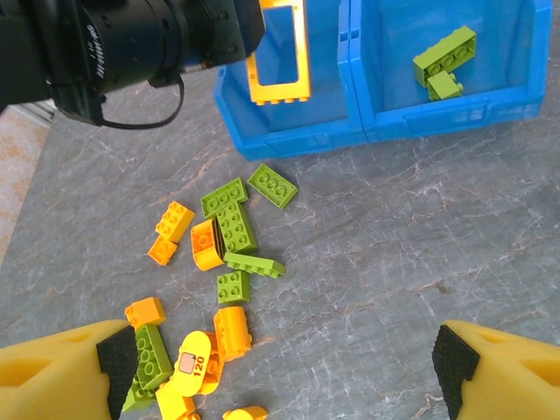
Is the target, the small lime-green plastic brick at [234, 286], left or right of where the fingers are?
Looks like left.
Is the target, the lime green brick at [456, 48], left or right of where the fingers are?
Looks like right.
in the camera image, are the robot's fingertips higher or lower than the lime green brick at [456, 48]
In the camera image, the robot's fingertips appear lower than the lime green brick at [456, 48].
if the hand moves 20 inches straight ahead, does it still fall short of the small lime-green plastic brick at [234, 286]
nope
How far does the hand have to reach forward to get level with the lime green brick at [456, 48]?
333 millimeters along the approach axis.
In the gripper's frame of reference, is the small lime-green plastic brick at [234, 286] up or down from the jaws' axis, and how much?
The gripper should go 174 millimeters down.
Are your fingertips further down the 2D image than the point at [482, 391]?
Nope.
